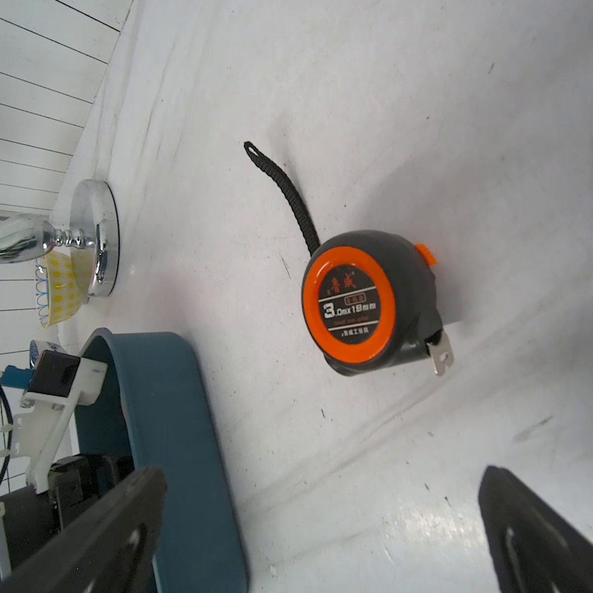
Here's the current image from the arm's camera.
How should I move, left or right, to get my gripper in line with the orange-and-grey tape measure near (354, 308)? right
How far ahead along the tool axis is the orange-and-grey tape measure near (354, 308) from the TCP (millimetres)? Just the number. 54
